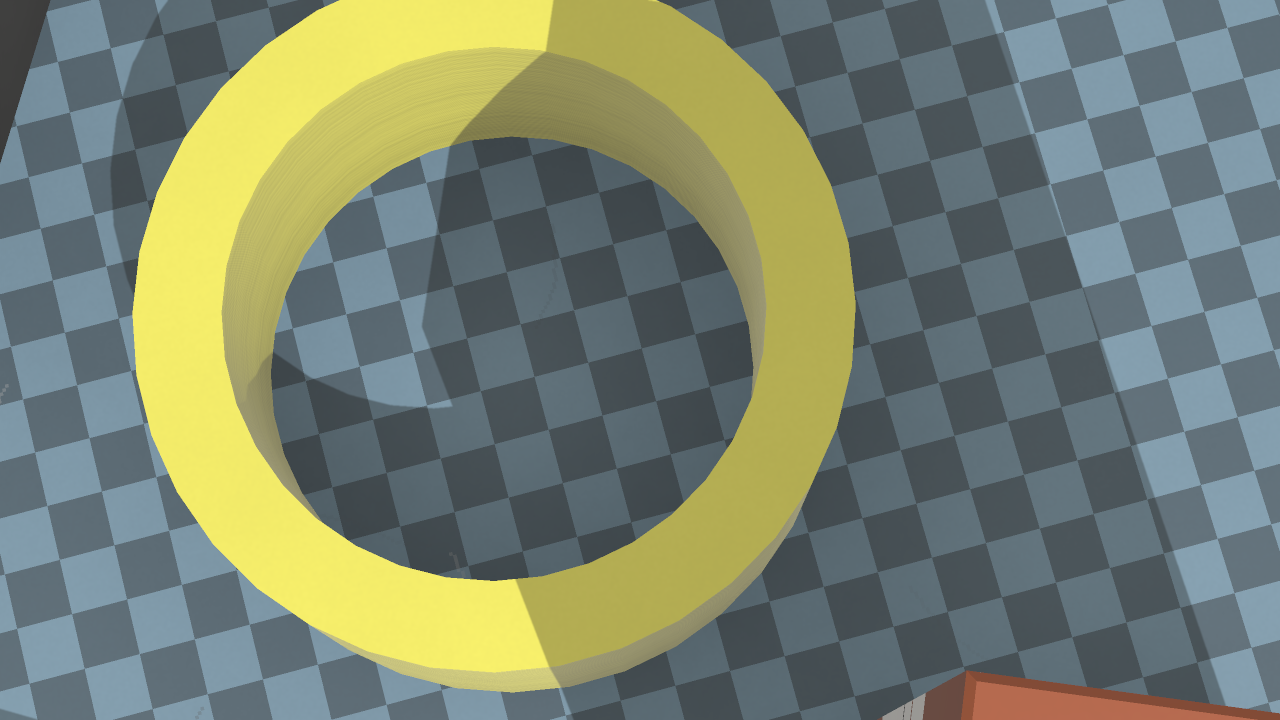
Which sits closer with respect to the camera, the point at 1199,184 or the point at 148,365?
the point at 148,365

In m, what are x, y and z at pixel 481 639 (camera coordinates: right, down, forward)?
(-0.022, 0.038, 0.356)

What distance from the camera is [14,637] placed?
405mm

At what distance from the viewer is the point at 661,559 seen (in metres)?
0.358

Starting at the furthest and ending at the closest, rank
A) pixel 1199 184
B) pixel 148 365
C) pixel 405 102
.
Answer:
pixel 1199 184
pixel 405 102
pixel 148 365

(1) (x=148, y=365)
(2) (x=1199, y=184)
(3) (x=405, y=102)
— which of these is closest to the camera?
(1) (x=148, y=365)

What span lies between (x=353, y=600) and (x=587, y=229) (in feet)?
0.280

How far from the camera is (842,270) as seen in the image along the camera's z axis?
1.199 feet

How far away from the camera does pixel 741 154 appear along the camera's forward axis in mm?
369

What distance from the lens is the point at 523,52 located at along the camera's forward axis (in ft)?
1.225

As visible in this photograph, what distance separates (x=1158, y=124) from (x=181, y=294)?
15.9cm

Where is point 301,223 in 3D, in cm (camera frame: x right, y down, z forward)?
(-5.2, -2.1, 40.2)

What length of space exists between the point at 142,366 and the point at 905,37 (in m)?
0.137

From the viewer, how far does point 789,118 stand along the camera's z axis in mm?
370

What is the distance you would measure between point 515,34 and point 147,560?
10.3cm

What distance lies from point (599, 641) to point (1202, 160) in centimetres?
13.3

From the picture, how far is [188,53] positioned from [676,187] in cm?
8.3

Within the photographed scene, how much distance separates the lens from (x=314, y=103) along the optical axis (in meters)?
0.370

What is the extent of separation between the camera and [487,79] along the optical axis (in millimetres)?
387

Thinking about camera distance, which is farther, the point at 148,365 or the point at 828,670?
the point at 828,670

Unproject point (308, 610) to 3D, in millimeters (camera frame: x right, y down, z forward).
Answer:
(-45, 34, 357)

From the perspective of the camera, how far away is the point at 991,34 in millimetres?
422

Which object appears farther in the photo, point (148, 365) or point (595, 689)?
point (595, 689)
